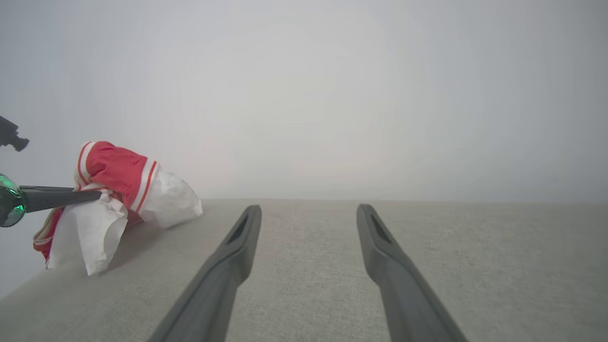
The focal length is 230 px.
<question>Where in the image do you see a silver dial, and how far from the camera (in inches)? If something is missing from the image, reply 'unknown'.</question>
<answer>unknown</answer>
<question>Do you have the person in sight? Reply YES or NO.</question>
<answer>NO.</answer>
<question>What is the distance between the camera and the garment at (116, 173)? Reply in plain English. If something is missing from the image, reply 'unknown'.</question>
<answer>The depth of the garment at (116, 173) is 13.0 in.</answer>
